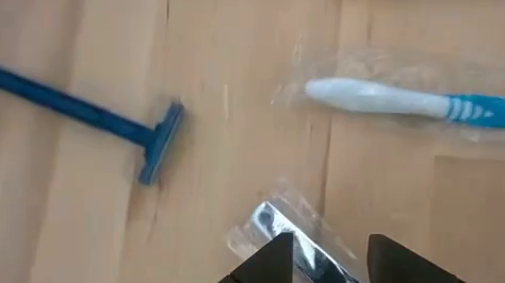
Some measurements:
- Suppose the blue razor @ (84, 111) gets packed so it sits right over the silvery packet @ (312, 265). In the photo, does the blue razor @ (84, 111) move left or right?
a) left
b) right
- b
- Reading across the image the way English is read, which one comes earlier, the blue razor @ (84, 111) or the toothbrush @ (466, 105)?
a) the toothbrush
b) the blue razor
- b
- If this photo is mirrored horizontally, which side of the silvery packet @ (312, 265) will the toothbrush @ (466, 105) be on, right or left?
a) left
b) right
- a
